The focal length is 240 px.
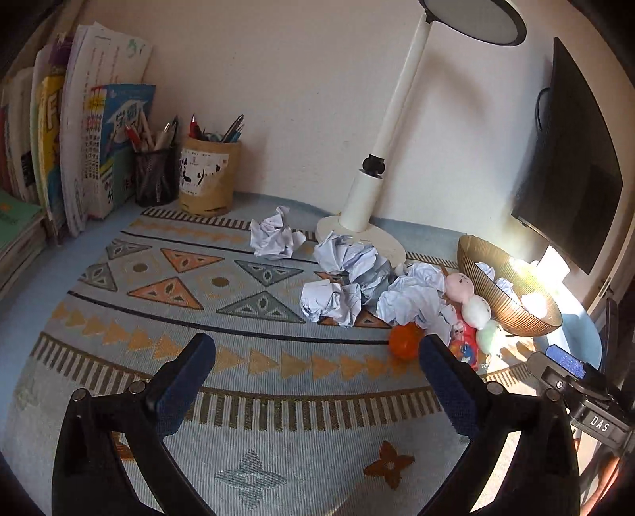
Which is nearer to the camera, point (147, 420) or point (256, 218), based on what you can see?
point (147, 420)

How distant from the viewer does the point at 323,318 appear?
25.0 centimetres

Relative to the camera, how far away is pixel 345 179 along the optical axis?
44.2cm

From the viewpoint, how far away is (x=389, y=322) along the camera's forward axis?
240 millimetres

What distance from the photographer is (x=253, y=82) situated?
320 millimetres

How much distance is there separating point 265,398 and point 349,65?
1.576 feet

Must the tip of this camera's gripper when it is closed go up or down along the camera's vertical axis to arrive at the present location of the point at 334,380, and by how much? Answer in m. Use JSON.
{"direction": "down", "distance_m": 0.063}

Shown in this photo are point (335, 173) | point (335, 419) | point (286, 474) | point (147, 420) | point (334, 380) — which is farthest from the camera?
point (335, 173)

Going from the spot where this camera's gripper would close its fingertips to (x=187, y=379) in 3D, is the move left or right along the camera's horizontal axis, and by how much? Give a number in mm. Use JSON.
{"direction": "left", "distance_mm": 46}

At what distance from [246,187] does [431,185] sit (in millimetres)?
381

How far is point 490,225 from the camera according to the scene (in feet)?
1.751

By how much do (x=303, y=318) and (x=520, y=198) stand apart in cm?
54.4

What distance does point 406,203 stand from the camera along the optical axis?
484mm

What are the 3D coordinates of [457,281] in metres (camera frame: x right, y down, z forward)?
(0.164, 0.019, 0.246)

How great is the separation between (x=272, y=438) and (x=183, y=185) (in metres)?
0.354

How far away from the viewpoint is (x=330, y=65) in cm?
31.3

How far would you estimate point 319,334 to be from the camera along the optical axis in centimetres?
23.1

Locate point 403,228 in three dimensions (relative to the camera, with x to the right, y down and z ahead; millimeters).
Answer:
(192, -78, 502)

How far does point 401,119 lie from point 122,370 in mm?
535

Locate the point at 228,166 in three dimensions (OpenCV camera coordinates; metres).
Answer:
(-0.130, -0.147, 0.330)

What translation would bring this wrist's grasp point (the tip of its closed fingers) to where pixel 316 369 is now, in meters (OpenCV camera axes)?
(0.002, 0.055, 0.066)

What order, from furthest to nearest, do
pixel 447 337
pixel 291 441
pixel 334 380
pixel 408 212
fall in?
pixel 408 212 → pixel 447 337 → pixel 334 380 → pixel 291 441

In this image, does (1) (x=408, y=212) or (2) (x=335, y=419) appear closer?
(2) (x=335, y=419)

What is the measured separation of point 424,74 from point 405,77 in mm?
117

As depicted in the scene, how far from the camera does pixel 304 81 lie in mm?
329

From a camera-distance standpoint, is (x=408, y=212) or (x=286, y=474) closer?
(x=286, y=474)

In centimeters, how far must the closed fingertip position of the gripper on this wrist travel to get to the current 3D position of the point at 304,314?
11.9
